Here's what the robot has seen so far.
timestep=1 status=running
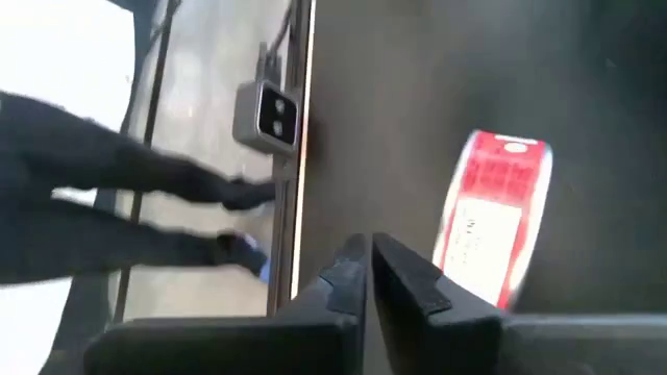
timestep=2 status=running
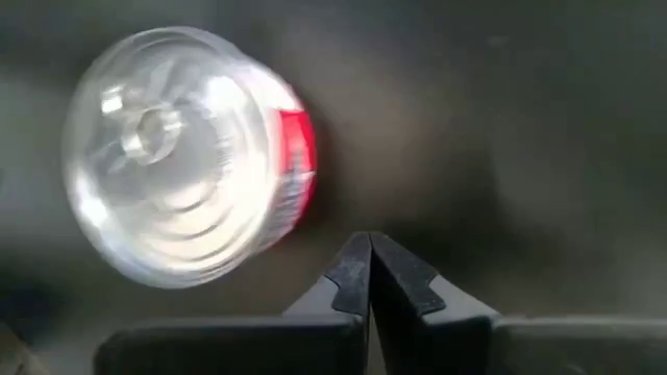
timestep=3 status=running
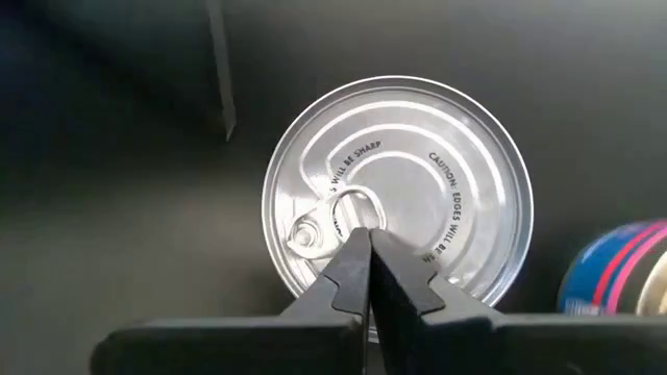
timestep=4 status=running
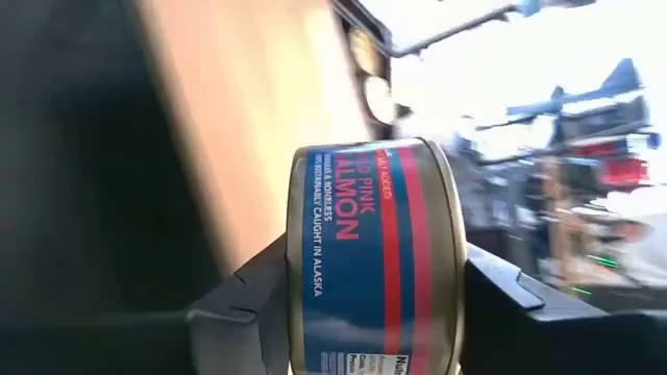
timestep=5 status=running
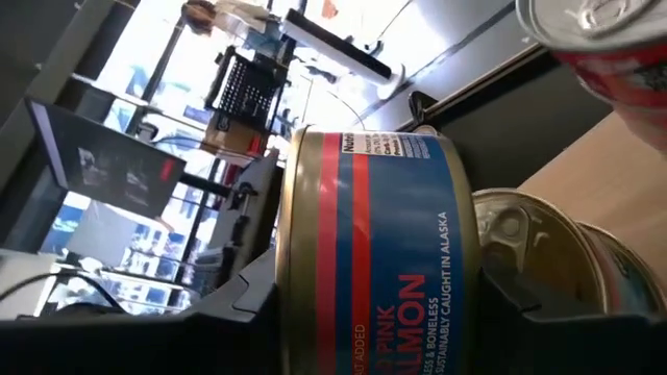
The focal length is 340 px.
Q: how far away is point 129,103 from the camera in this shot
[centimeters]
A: 308.5 cm
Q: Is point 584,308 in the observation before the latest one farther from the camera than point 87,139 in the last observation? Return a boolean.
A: false
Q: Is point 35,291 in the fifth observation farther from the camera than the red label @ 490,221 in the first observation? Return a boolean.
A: true
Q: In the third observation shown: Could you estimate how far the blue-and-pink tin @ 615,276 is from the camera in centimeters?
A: 10.3 cm
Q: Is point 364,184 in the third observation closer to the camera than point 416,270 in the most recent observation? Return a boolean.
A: false
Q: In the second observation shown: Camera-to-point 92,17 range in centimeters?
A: 15.6 cm
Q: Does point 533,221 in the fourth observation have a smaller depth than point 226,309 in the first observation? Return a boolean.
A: false
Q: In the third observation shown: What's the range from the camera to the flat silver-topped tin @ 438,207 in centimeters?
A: 12.7 cm
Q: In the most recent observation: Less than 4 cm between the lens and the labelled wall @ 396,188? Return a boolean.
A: false
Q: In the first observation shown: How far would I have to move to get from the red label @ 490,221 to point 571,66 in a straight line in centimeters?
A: 15.3 cm
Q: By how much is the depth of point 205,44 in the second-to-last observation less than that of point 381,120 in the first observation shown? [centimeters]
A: 3.4 cm
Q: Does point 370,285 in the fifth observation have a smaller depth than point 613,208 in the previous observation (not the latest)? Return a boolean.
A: true
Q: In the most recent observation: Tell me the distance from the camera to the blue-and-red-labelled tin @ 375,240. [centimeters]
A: 7.5 cm
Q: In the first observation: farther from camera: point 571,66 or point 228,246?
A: point 228,246
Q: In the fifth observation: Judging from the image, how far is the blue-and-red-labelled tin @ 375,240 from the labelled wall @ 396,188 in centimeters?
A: 1.4 cm
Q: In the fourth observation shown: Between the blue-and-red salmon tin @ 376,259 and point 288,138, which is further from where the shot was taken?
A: point 288,138
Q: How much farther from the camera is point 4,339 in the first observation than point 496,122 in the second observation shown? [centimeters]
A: 130.5 cm
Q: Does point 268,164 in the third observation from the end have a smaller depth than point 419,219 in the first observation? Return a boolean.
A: true
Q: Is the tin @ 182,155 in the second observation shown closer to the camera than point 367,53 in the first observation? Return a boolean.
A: true
